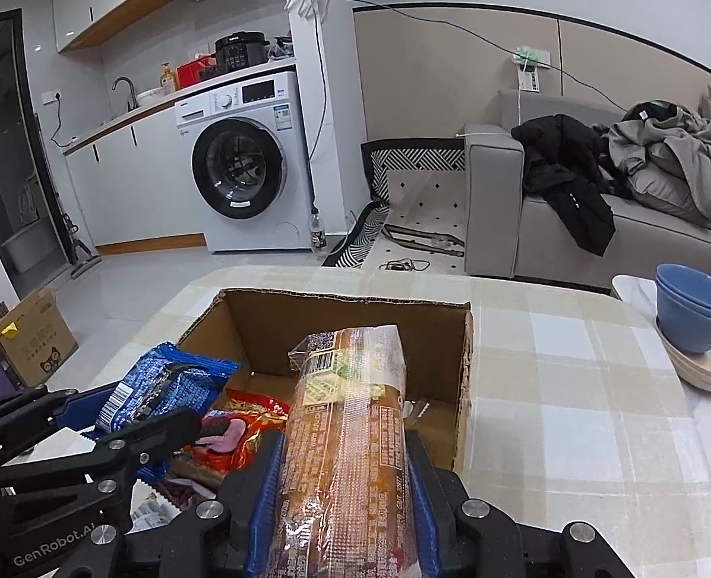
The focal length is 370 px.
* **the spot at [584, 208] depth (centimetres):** 122.1
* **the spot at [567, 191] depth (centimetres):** 124.3
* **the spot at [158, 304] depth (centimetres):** 169.3
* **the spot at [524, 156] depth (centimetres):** 129.6
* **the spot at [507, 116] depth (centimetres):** 194.8
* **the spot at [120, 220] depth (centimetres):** 236.8
